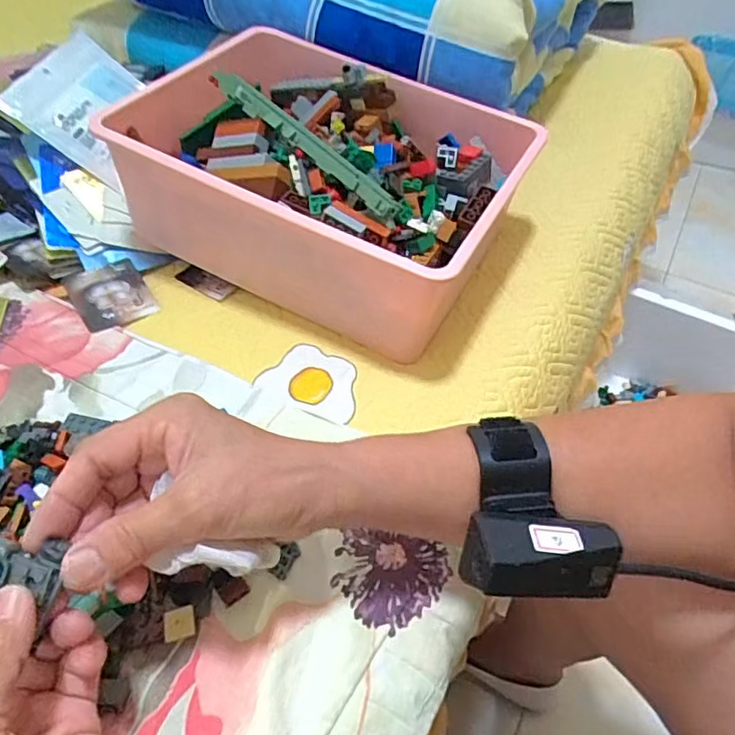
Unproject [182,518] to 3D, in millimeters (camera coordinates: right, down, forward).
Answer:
(-78, 63, 245)

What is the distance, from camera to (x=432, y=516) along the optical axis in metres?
0.284

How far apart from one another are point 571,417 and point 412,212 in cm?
21.4

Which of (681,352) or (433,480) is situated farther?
(681,352)

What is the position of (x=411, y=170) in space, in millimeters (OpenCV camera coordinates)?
(35, -156, 463)

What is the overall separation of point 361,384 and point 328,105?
25.7 centimetres

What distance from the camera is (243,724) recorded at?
287mm

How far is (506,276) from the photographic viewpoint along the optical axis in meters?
0.536

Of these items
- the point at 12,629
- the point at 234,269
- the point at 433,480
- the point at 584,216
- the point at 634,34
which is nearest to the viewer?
the point at 12,629

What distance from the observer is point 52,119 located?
0.519 m

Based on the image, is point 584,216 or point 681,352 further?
point 681,352

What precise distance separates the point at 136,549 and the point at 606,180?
599mm

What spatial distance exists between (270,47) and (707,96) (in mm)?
711

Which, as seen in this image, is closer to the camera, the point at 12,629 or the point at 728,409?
the point at 12,629

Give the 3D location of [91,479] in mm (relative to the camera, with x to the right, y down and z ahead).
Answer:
(-126, 51, 267)

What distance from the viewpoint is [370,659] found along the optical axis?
0.317m

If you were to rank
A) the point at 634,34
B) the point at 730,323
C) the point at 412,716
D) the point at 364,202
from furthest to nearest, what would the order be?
1. the point at 634,34
2. the point at 730,323
3. the point at 364,202
4. the point at 412,716

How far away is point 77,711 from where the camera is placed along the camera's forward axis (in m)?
0.258

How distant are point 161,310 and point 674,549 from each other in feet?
1.341

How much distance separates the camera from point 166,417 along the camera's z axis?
0.272 m

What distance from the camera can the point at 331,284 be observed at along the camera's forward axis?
0.446m

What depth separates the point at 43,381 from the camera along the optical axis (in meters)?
0.437

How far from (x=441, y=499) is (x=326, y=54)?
0.457 meters
